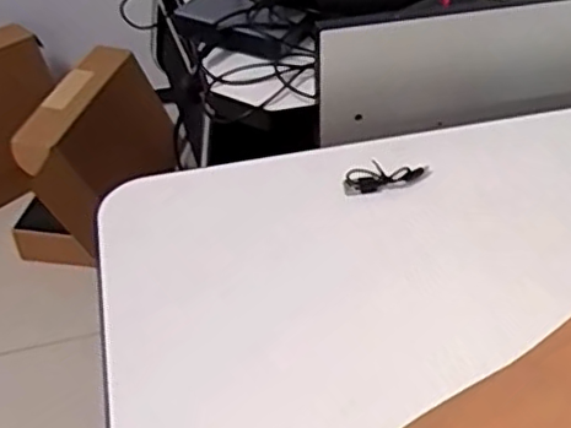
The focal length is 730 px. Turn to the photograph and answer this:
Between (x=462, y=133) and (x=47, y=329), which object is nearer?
(x=462, y=133)

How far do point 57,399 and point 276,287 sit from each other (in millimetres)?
886

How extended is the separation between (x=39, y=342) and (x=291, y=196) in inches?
36.57

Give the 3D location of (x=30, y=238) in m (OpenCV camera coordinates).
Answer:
(-0.487, 0.043, 1.464)

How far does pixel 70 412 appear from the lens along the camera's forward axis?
1.360 meters

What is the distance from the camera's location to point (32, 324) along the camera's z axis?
4.715ft

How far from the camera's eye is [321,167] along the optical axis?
58.7 centimetres

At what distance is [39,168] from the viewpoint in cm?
133.5

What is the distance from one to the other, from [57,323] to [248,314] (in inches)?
35.38

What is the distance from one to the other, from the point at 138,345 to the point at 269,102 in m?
0.239

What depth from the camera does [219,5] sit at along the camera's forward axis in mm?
782

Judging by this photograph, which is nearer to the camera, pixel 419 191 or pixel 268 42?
pixel 419 191

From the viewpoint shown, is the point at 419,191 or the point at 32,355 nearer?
the point at 419,191

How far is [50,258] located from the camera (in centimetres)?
149.0

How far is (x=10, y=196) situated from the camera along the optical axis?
1.584m

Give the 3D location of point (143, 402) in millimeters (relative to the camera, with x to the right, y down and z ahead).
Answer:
(-115, 154, 631)

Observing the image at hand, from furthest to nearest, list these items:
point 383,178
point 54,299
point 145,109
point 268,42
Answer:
point 54,299
point 145,109
point 268,42
point 383,178

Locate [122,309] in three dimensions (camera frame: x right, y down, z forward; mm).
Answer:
(-130, 75, 611)

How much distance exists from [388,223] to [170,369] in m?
0.217

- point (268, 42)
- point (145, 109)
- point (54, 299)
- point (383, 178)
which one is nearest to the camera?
point (383, 178)

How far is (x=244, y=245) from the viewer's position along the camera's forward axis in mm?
602

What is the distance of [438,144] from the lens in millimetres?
606

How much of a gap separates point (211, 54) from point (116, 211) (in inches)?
8.43
